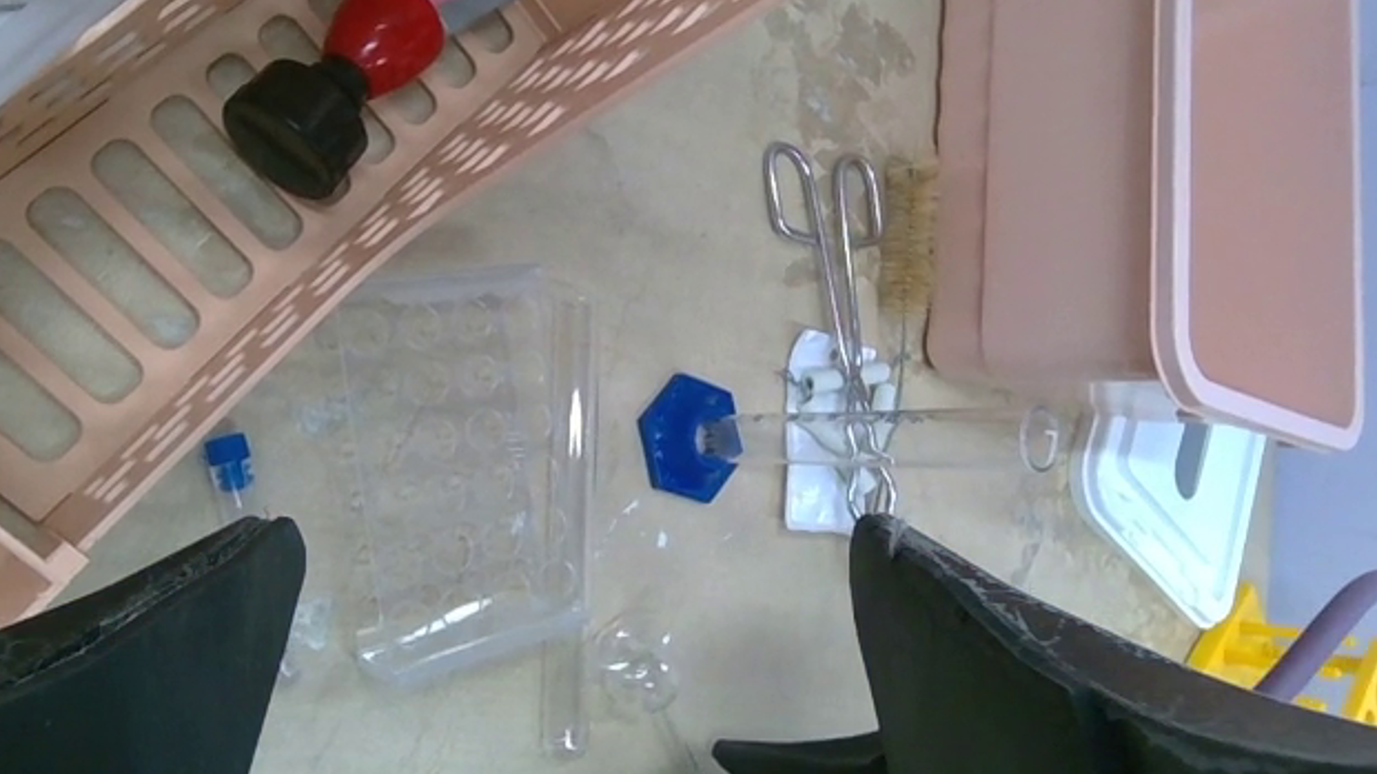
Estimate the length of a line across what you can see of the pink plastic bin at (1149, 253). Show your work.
True size ≈ 23.2 cm
Edges: (939, 141), (1355, 141)
Size in the image = 1355 - 939 = 416 px
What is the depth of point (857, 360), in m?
0.48
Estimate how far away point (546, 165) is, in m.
0.39
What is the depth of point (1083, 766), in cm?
7.4
